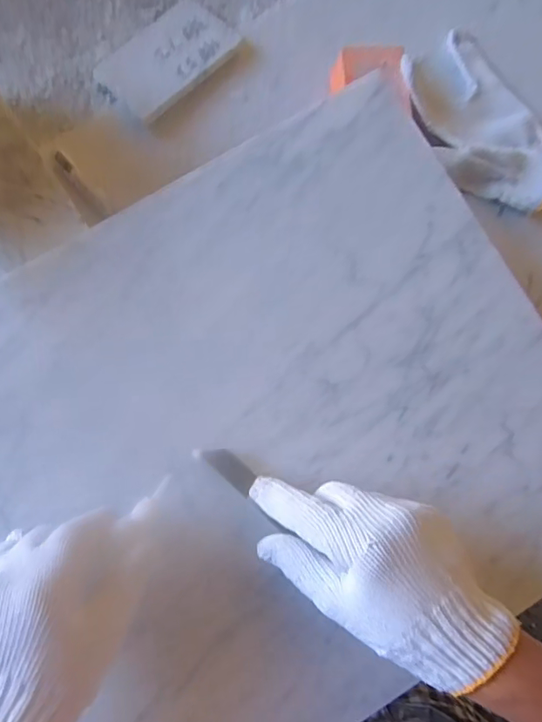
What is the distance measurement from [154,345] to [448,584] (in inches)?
9.66

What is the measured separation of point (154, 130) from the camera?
0.512 meters

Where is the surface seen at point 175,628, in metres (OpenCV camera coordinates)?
(-0.064, 0.183, 0.303)

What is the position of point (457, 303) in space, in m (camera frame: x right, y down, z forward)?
(0.133, -0.032, 0.429)

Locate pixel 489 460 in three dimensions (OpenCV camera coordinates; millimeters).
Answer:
(157, 80, 394)

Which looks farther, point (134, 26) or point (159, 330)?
point (134, 26)

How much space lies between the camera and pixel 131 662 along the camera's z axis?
0.285 metres

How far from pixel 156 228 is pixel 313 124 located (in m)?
0.145

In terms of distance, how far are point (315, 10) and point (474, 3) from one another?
154 millimetres

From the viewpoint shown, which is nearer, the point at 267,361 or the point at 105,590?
the point at 105,590

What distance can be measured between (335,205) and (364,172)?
0.034 m

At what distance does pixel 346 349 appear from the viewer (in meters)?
0.393

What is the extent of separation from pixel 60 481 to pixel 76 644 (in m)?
0.125

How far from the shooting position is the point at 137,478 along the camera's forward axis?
331 mm

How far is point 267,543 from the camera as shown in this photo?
0.998ft

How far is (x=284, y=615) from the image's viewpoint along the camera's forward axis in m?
0.319

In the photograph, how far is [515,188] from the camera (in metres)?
0.575

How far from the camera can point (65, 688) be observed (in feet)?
0.690

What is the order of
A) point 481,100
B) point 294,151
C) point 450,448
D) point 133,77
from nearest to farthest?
point 450,448, point 294,151, point 133,77, point 481,100

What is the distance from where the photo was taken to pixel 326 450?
357mm

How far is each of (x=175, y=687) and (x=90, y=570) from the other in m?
0.122

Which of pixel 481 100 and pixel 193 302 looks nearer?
pixel 193 302

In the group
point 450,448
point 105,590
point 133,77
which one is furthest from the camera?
point 133,77
